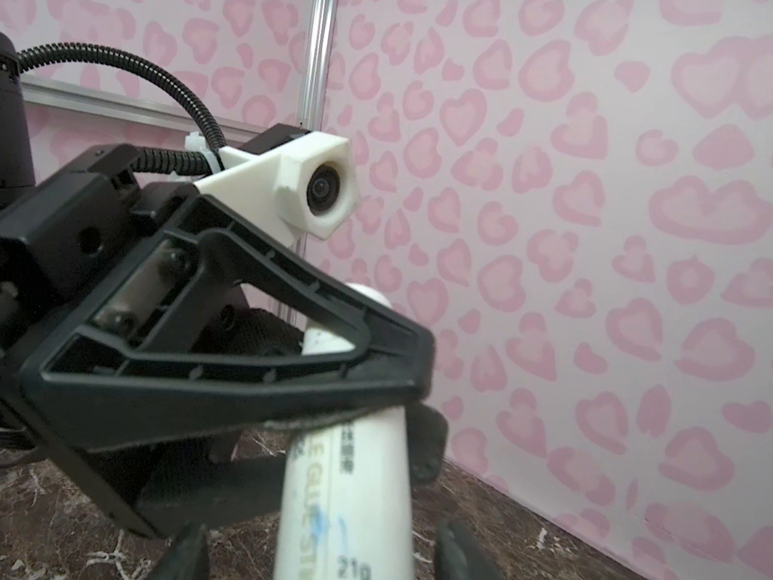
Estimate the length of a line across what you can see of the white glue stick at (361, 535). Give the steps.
Actual size ≈ 2.4 cm
Edges: (277, 535), (411, 535)
Apparent size = 411 − 277 = 134 px
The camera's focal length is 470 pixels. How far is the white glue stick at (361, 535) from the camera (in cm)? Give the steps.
Depth = focal length × actual size / apparent size = 470 × 2.4 / 134 = 8.4 cm
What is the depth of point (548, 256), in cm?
60.0
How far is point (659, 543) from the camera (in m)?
0.510
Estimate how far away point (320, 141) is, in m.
0.193
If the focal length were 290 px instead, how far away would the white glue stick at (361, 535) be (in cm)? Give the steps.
Depth = focal length × actual size / apparent size = 290 × 2.4 / 134 = 5.2 cm
